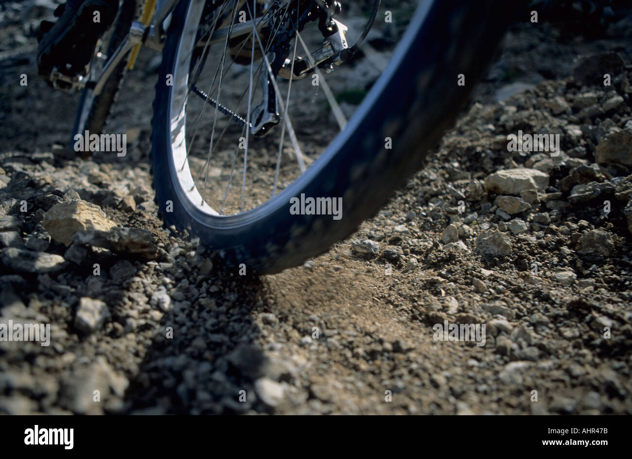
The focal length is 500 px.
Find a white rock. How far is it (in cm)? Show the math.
Position in the image: (516, 181)
Edge pixels: (484, 183), (548, 178)
Apparent size = √((548 - 484)² + (183 - 178)²) = 64 px
Real size ≈ 11.2 cm
Distance = focal length × real size / apparent size = 500 × 11.2 / 64 = 87.5 cm
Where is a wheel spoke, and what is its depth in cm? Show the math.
Position in the image: (283, 126)
Edge pixels: (273, 197), (297, 36)
Apparent size = √((297 - 273)² + (197 - 36)²) = 163 px
Real size ≈ 21.5 cm
Distance = focal length × real size / apparent size = 500 × 21.5 / 163 = 66.0 cm
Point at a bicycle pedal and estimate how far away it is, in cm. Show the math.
Position in the image: (66, 81)
Edge pixels: (48, 77), (85, 84)
Apparent size = √((85 - 48)² + (84 - 77)²) = 38 px
Real size ≈ 7.4 cm
Distance = focal length × real size / apparent size = 500 × 7.4 / 38 = 97.4 cm
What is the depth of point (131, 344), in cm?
56.4
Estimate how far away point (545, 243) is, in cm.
76.7
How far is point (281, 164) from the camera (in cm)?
117.4
